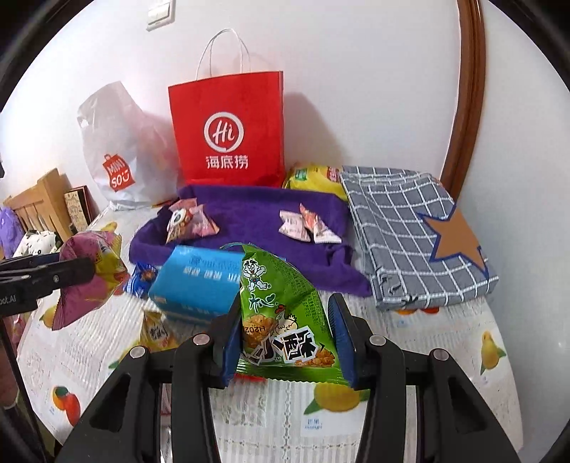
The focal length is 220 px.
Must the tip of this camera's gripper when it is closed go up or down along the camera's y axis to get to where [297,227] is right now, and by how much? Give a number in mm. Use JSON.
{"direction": "up", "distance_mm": 61}

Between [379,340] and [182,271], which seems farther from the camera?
[182,271]

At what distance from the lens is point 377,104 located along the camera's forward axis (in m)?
0.42

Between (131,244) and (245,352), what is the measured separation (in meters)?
0.34

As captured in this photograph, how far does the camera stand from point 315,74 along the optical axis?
389mm

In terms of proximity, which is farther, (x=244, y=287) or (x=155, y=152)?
(x=155, y=152)

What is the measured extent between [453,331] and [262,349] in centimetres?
29.5

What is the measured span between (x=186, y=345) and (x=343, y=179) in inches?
16.04

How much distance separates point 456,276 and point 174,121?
599mm

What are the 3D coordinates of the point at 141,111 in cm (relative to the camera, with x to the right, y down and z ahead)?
(-33.6, -29.7, 34.6)

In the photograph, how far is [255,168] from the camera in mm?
422

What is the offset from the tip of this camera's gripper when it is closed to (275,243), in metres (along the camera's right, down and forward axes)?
(-0.024, -0.035, 0.228)

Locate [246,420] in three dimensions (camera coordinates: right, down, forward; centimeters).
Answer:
(-4.3, 17.8, 16.2)

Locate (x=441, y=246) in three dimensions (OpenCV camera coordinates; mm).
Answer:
(278, 8, 331)

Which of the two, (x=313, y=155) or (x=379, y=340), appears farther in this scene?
(x=313, y=155)

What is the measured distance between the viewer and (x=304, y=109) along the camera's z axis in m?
0.45

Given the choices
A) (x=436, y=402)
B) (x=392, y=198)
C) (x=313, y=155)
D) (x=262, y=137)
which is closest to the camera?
(x=436, y=402)

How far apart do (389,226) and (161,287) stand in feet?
1.18

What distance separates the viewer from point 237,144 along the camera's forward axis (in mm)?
391

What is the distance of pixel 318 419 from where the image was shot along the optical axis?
0.17 m

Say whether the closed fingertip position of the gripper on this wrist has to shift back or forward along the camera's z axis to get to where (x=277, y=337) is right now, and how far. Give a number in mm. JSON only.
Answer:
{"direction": "back", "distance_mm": 38}

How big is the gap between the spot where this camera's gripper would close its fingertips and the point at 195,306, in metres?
0.13

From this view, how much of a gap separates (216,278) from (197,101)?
340mm

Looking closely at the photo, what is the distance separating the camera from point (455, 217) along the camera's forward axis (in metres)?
0.36

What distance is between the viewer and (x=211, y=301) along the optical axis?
0.21m

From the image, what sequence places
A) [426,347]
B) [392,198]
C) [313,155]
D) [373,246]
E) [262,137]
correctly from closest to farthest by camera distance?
[426,347] → [373,246] → [262,137] → [392,198] → [313,155]

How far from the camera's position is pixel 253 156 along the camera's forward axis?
1.326 ft
